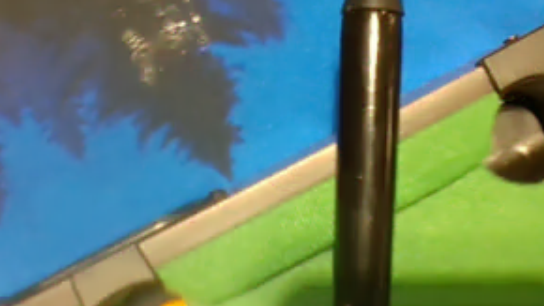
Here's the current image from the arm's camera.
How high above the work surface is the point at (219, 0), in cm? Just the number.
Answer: 0.0
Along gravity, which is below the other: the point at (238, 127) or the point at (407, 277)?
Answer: point at (238, 127)
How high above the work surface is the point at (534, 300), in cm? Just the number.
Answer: 5.2
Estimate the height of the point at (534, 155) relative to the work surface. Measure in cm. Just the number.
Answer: 2.6
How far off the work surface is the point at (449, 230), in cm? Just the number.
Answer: 5.1
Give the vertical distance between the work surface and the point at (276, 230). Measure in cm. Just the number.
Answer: 6.8
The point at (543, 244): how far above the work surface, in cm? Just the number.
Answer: 5.3
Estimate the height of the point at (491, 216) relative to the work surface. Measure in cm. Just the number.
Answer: 5.2
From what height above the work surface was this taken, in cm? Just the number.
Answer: 33.4
